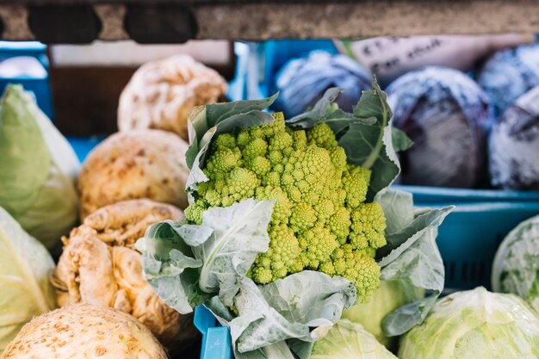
Prompt: Report the depth value at the purple cabbage at 442,127. Report lengths in mm. Roughly is fine.
Response: Close to 989 millimetres.

Prompt: At what distance from the camera does the green outer leaf at 285,310 appear, in mm? Roughly is fine.
Response: Roughly 623 millimetres.

Prompt: What is the direct line distance between the green outer leaf at 285,310 and the purple cabbage at 442,127, in mm? Roughly is fine.
Response: 459 millimetres

Prompt: Tell me which of pixel 129,295 and pixel 96,101 is more distant from the lens.
Response: That's pixel 96,101.

Prompt: Pixel 312,225 and pixel 496,89: which one is nearer to the camera?
Response: Closer: pixel 312,225

Prompt: How far would I have to move to get from pixel 129,295 to pixel 96,101 in a straight line, in mm? Roughly is fine.
Response: Just about 555 millimetres.

